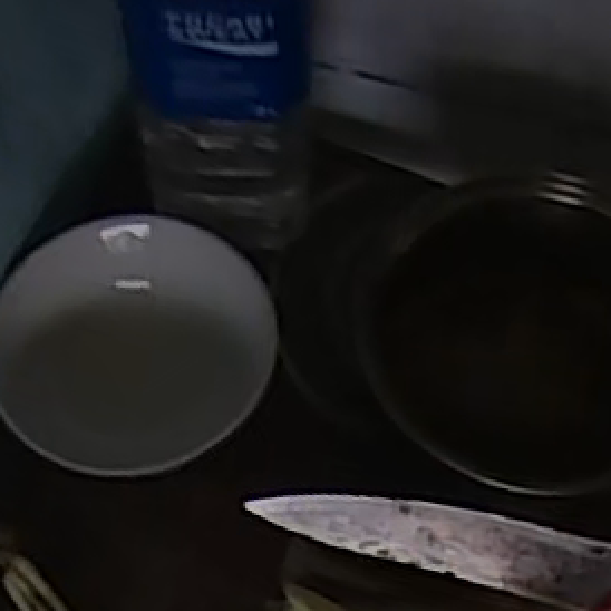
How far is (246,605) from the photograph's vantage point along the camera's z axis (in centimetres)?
69.1

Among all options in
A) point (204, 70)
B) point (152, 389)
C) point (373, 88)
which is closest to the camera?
point (204, 70)

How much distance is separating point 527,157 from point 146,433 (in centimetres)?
31.9

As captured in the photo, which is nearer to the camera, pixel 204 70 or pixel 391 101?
pixel 204 70

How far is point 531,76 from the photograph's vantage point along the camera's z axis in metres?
0.76

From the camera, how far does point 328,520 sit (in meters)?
0.51

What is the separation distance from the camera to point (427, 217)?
678 mm

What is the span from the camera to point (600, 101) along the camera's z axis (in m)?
0.76

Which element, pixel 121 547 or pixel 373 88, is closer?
pixel 121 547

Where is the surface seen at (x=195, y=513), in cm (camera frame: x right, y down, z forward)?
(-6.1, 11.7, 70.9)

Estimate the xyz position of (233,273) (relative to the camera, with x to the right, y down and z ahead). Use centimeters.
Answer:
(-4.1, -1.9, 73.0)

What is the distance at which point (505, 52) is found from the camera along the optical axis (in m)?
0.75

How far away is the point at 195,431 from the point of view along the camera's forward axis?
0.69 m

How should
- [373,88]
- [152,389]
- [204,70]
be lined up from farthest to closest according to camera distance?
[373,88] → [152,389] → [204,70]

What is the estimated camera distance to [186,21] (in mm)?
610

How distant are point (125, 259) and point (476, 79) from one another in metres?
0.24

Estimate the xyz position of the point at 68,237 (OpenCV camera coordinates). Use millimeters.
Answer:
(-133, -38, 721)

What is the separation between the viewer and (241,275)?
2.391 feet

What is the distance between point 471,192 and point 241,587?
0.25 meters

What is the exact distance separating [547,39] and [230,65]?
0.21 metres

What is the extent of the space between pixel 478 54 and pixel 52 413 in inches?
12.95

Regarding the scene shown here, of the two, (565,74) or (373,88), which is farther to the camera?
(373,88)

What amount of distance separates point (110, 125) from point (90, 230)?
0.11 m
